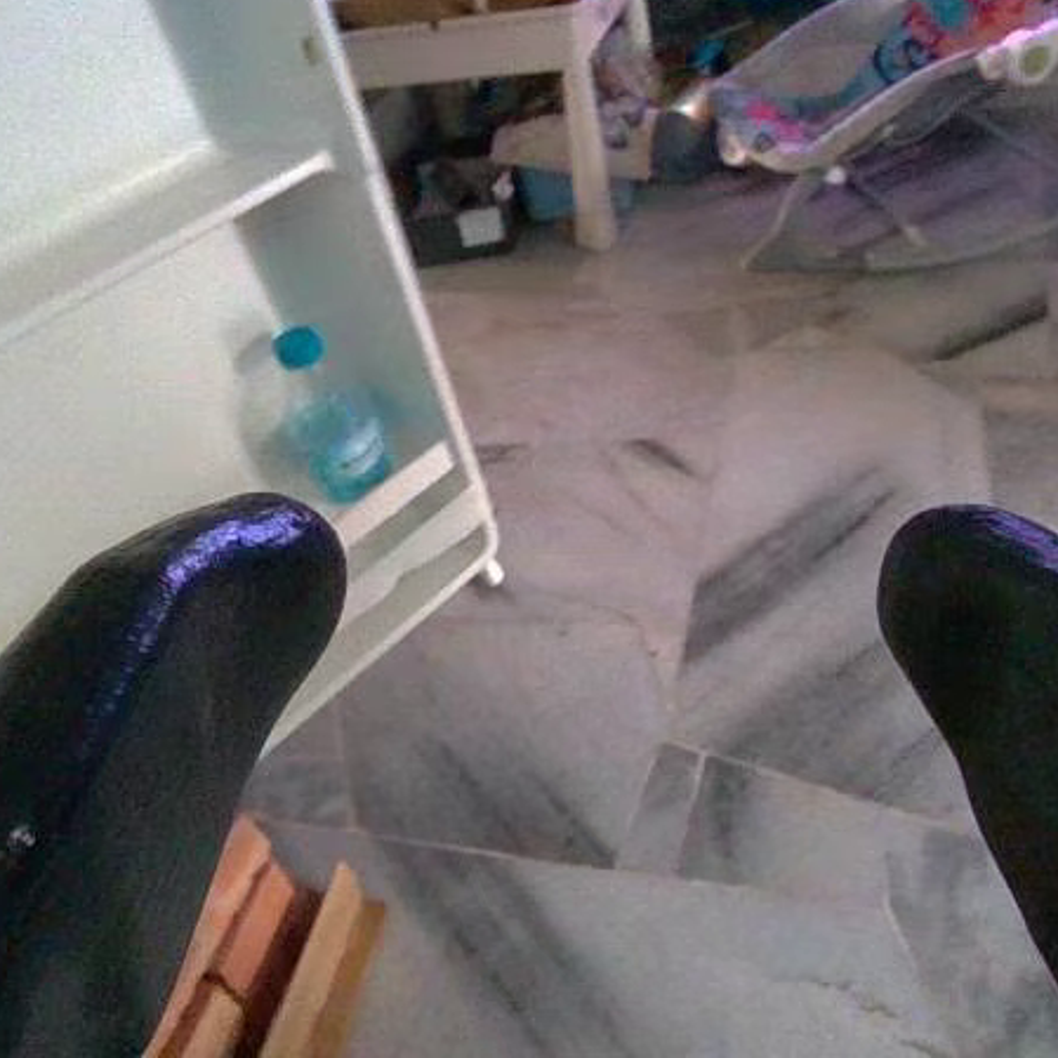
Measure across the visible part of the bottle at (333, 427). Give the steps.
Actual span ≈ 12.7 cm
Edge pixels: (273, 341), (374, 486)
Span in the image = √((374 − 273)² + (486 − 341)²) = 177 px
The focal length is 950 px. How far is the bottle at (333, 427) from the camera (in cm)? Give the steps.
Depth = focal length × actual span ÷ span in the image = 950 × 12.7 ÷ 177 = 68.2 cm
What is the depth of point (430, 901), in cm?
90.2
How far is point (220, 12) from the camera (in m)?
0.532
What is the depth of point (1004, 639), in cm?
8.3
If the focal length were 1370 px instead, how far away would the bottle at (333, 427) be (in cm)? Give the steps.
Depth = focal length × actual span ÷ span in the image = 1370 × 12.7 ÷ 177 = 98.3 cm
